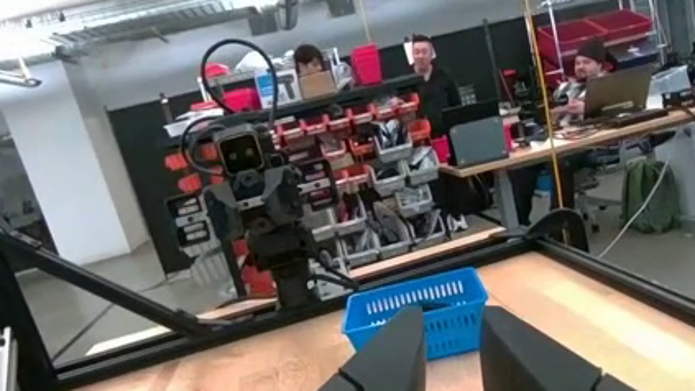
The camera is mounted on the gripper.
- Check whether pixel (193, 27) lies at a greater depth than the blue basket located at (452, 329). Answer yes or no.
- yes
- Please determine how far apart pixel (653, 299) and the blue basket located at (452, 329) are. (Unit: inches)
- 8.3 inches
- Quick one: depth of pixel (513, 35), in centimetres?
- 485.7 centimetres
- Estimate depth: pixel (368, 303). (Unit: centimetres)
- 63.3 centimetres
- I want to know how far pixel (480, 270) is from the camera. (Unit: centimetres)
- 76.8 centimetres
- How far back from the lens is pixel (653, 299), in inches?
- 20.2 inches
